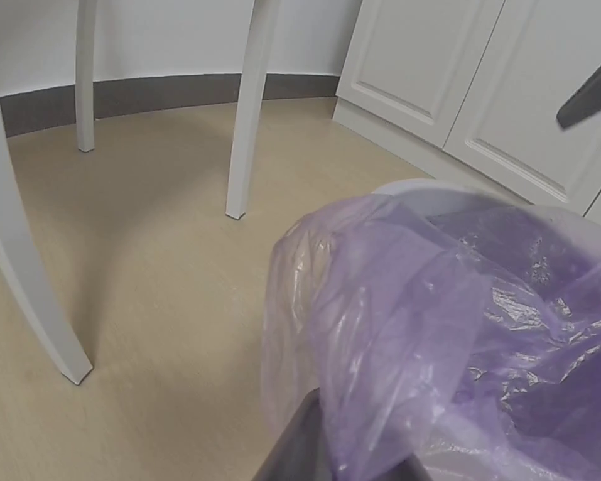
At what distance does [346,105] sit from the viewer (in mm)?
973

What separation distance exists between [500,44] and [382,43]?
32.7cm

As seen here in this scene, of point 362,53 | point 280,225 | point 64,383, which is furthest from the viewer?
point 362,53

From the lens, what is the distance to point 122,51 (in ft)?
2.153

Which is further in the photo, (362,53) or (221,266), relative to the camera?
(362,53)

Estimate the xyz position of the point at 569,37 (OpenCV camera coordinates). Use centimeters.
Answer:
(57.3, -43.6, 47.8)

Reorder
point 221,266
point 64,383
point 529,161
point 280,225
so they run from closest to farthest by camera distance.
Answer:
point 64,383
point 221,266
point 280,225
point 529,161

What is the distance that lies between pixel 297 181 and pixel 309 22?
0.689m

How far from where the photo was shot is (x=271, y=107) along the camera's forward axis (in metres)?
1.028

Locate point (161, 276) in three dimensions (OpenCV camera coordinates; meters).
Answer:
(-0.183, 0.048, 0.414)

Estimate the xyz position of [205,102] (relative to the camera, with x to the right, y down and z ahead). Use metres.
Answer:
(-0.288, -0.408, 0.907)

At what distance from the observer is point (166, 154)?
650mm

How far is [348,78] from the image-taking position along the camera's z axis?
0.916m

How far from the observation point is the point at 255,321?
0.395 m

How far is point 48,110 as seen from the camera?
60.3 cm

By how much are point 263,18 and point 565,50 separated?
2.137ft

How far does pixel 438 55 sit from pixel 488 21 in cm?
15.5

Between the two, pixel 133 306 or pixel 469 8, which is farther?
pixel 469 8

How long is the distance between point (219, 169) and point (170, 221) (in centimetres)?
19.1

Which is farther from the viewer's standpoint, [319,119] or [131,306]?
[319,119]

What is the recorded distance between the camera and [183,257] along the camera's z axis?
449 mm

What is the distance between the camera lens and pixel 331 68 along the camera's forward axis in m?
1.194

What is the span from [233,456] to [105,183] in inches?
19.24
